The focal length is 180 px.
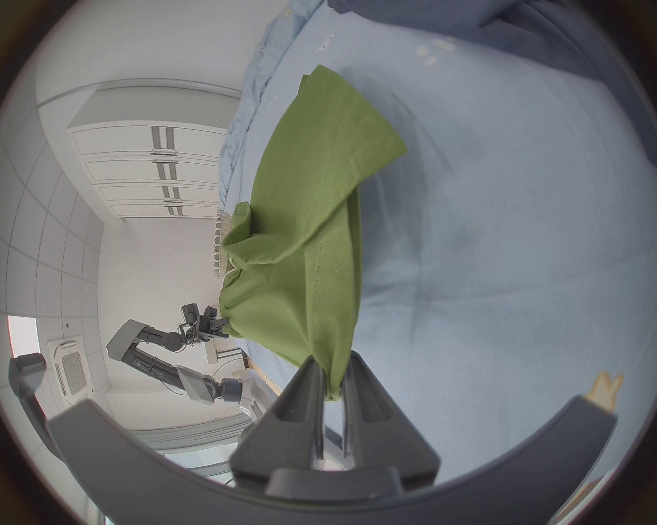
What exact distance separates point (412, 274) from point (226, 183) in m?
1.21

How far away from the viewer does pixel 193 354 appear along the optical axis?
8.179 ft

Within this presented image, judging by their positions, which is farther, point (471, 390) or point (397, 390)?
point (397, 390)

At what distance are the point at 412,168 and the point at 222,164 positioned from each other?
1.12m

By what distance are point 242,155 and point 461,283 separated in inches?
32.82

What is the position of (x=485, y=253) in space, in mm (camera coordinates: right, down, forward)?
(77, -5, 69)

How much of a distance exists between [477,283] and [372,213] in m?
0.08

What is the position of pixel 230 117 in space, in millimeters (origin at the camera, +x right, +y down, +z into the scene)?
(-770, -1151, 1048)

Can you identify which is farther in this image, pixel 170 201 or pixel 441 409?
pixel 170 201

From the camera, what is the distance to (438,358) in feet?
0.29

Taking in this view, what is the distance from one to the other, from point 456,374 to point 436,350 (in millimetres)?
19

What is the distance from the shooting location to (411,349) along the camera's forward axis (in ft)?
0.33

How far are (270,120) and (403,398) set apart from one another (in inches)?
21.68

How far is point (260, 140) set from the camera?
1.330ft

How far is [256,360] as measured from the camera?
1.447 ft

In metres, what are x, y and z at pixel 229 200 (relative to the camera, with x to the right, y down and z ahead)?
(-0.540, -0.344, 0.870)

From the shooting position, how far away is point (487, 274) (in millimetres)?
68

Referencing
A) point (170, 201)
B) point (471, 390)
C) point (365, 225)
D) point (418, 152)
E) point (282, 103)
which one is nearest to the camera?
point (471, 390)

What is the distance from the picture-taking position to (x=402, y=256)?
0.11m

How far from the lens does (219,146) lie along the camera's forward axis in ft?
3.83

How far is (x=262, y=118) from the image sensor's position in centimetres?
41.2

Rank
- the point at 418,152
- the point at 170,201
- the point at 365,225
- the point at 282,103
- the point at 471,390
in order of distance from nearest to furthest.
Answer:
the point at 471,390 → the point at 418,152 → the point at 365,225 → the point at 282,103 → the point at 170,201

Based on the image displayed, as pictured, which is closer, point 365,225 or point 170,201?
point 365,225
